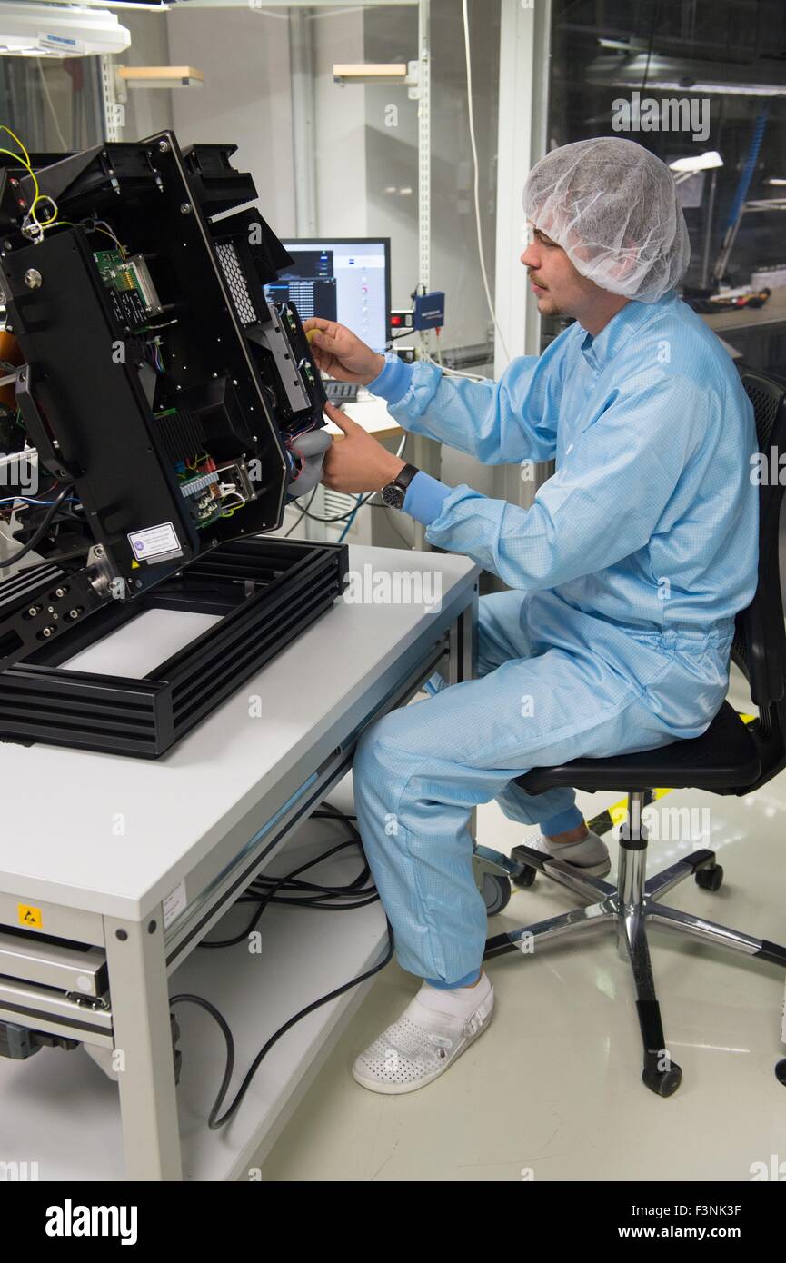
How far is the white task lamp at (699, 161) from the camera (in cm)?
308.2
